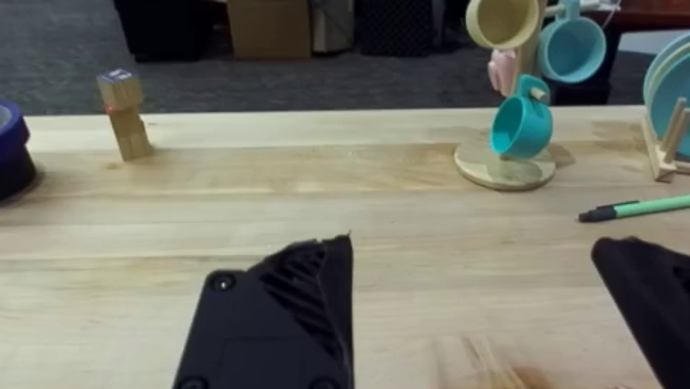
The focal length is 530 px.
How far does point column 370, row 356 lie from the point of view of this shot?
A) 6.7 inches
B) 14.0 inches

B

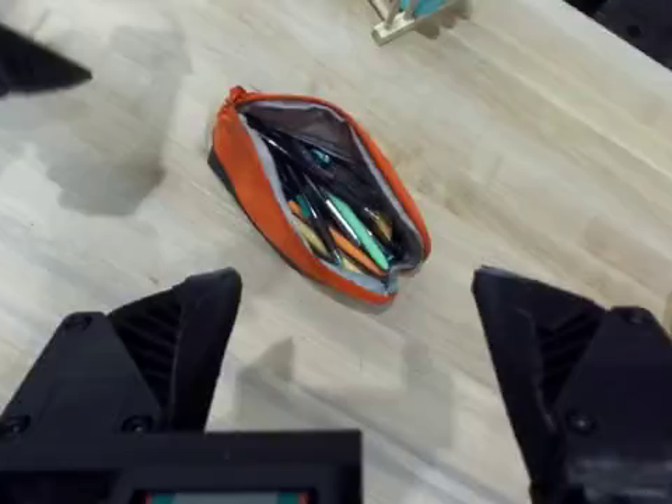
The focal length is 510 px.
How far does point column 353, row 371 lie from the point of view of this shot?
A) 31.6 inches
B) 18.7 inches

B

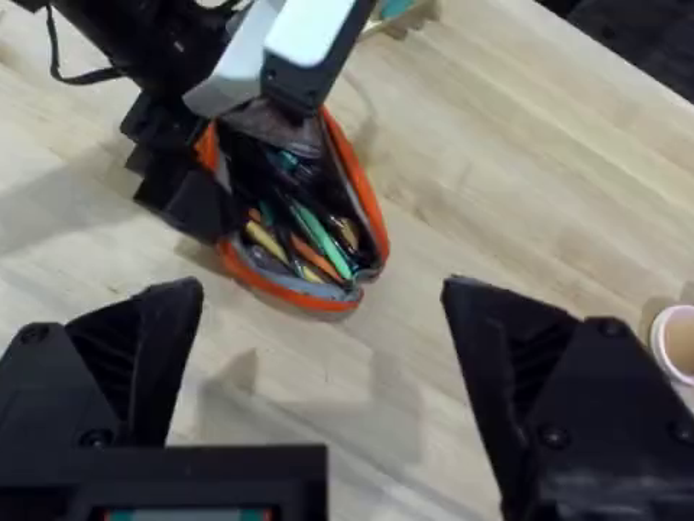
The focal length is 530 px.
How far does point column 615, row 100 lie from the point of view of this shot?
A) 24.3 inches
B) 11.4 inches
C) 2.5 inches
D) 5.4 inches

A

